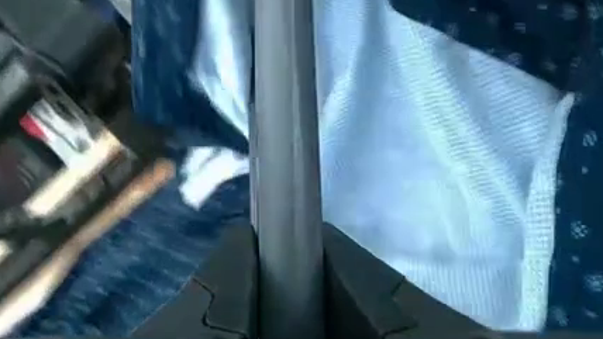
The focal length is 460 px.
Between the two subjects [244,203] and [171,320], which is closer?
[171,320]

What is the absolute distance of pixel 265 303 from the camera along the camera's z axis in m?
0.08

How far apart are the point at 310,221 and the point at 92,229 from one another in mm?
441

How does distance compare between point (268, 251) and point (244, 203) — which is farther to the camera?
point (244, 203)

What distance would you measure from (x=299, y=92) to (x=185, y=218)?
0.924 ft

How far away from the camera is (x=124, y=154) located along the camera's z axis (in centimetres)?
46.7

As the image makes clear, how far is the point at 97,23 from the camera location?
1.317 ft

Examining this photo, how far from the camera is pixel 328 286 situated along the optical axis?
0.08 meters

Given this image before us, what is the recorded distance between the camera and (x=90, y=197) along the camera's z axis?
46.6cm

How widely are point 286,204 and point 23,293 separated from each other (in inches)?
19.72

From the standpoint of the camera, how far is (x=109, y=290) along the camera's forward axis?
32.6 cm

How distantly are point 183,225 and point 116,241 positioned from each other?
69 millimetres

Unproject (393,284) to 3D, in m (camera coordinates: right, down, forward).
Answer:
(0.014, 0.018, 0.074)

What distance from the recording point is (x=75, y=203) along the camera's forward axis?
1.566ft

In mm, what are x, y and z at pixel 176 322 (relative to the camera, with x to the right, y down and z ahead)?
(-17, 20, 59)

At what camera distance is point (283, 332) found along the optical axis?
0.256ft

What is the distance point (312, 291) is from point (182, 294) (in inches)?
0.96

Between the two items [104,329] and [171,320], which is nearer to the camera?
[171,320]

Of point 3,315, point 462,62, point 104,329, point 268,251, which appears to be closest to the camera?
point 268,251

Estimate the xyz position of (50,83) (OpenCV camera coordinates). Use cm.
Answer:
(-22.5, -7.7, 38.1)

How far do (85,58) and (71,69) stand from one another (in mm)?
18

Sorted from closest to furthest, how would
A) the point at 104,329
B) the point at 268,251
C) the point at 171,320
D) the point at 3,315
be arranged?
the point at 171,320
the point at 268,251
the point at 104,329
the point at 3,315

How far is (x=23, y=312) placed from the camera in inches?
17.43
